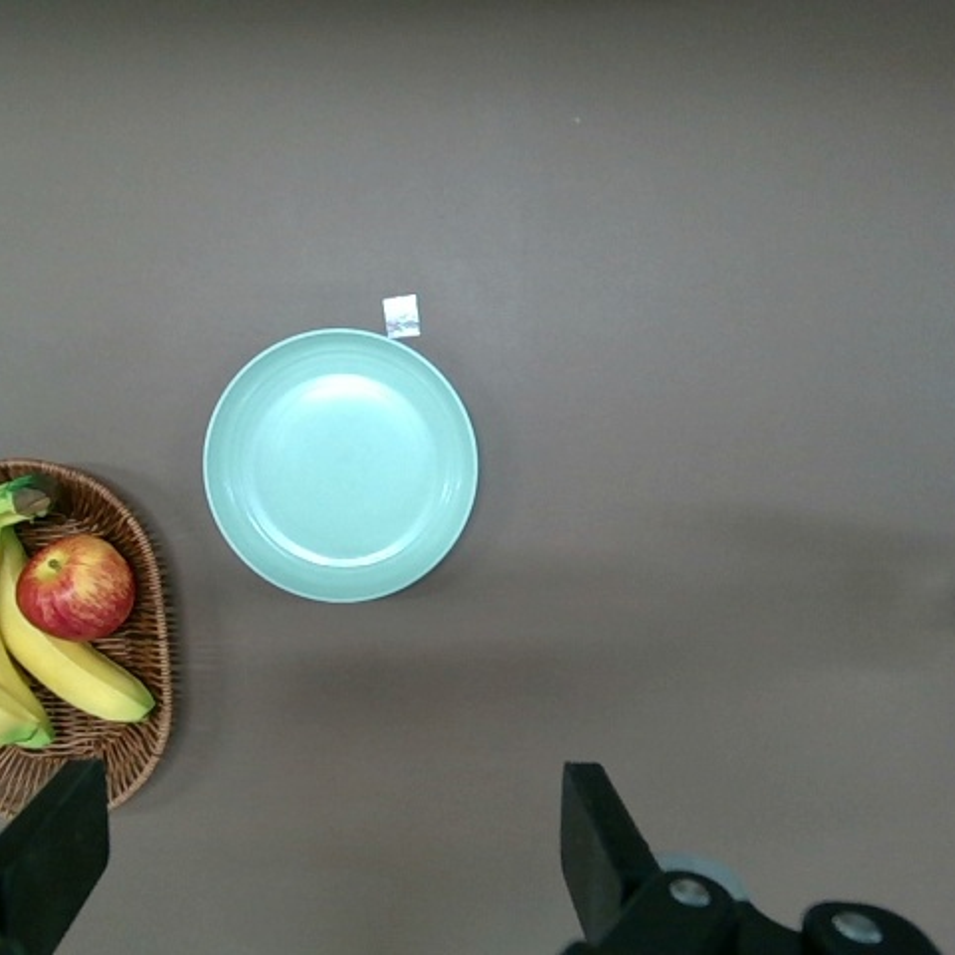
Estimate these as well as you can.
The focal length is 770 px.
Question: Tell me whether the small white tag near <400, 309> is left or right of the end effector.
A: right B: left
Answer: A

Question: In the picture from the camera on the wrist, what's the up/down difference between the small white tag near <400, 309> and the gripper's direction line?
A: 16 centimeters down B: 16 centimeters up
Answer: B

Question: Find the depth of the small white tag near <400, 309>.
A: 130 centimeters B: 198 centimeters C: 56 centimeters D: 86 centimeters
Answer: C

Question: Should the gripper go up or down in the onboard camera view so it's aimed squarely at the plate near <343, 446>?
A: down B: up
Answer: B

